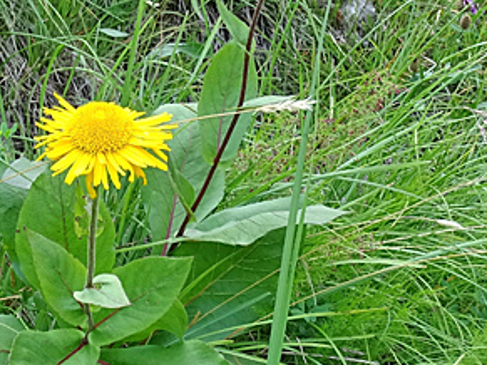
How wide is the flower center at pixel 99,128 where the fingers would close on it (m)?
0.031 meters
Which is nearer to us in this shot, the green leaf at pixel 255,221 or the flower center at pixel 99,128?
the flower center
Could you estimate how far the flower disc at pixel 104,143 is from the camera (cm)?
55.9 centimeters
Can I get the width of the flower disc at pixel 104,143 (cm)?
6.0 centimeters
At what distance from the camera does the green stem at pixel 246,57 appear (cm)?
67.7 centimeters
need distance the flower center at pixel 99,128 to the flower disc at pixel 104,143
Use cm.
0.7 centimeters
